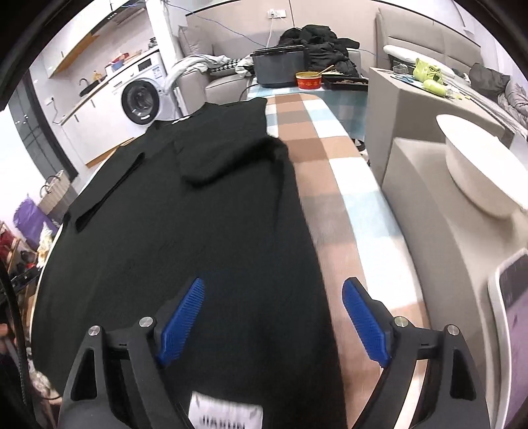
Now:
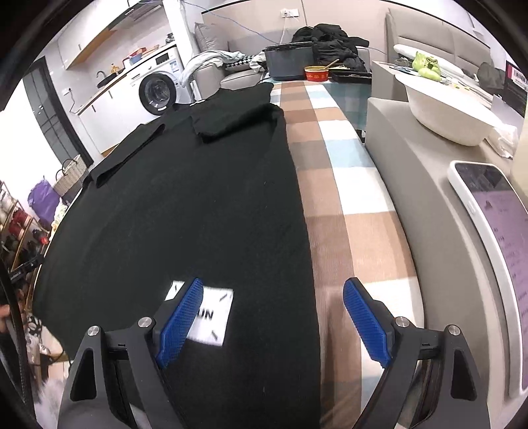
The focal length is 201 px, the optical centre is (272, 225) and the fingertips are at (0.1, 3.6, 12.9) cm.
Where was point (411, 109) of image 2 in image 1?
[450, 168]
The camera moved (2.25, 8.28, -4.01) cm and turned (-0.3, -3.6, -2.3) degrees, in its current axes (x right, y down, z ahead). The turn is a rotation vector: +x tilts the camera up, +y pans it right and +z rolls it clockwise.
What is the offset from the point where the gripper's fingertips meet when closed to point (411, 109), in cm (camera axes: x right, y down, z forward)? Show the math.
In image 1: (450, 168)
Lens distortion: too large to triangulate
Depth ~ 15.7 cm
Right of the camera ~ 15.7 cm
Down from the camera ~ -13.1 cm
Offset = (right, down, depth) - fingertips = (15.7, -13.1, 15.7) - (0.1, 3.6, 12.9) = (15.6, -16.7, 2.8) cm
Between the fingers? no
